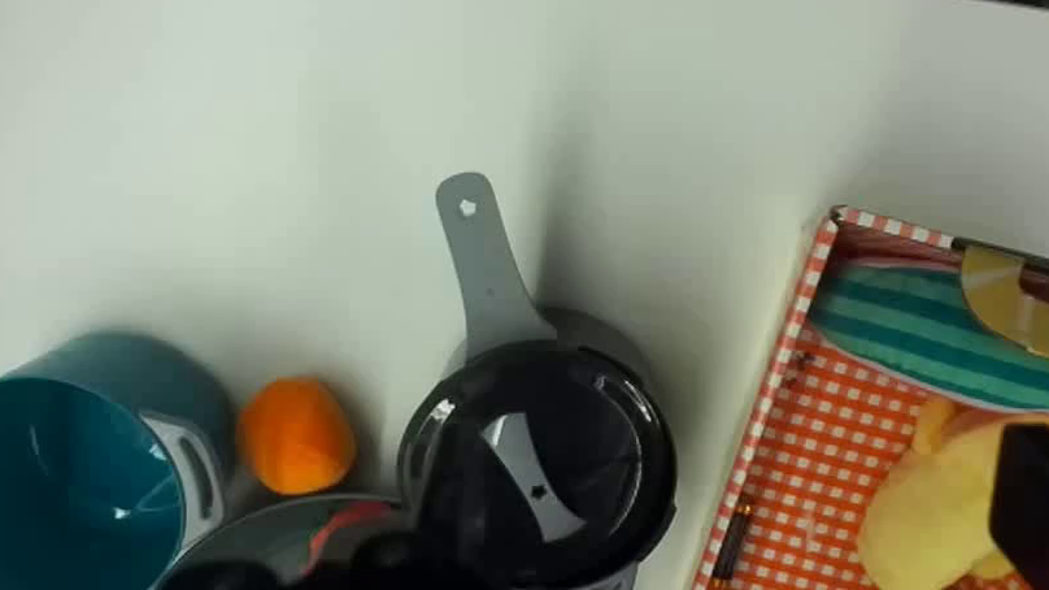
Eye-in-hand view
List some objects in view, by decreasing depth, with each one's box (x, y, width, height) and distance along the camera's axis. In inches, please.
- orange toy fruit: [238, 377, 119, 118]; 17.4 in
- gray pot lid: [400, 342, 275, 248]; 15.2 in

